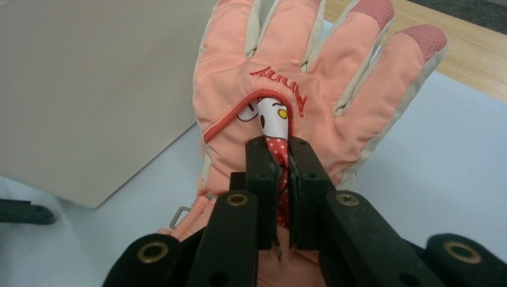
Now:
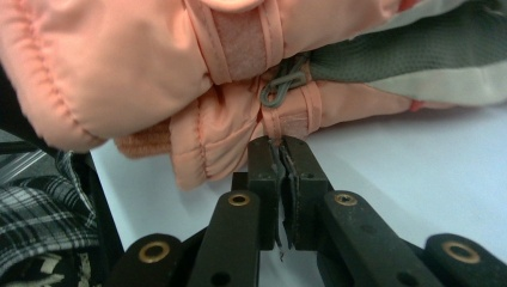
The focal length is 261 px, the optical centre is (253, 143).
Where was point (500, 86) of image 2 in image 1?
out of view
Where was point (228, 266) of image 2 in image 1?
on the gripper
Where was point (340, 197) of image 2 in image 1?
on the gripper
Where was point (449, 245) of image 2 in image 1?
on the gripper
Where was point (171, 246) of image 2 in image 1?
on the gripper
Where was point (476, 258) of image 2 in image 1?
on the gripper
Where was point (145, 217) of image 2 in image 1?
out of view
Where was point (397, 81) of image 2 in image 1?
out of view
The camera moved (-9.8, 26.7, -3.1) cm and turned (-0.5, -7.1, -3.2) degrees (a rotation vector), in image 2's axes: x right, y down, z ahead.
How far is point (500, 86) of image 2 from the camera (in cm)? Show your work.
Same point in image 1: out of view, so can't triangulate
Depth ~ 10.6 cm
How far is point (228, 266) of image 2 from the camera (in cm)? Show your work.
Same point in image 1: it moves with the camera, so can't triangulate
Depth ~ 5.0 cm
